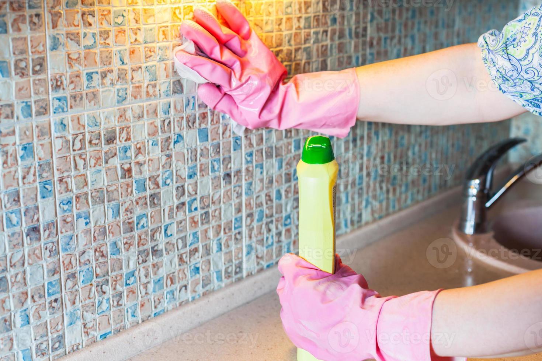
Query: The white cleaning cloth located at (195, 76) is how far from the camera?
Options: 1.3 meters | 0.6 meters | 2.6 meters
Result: 1.3 meters
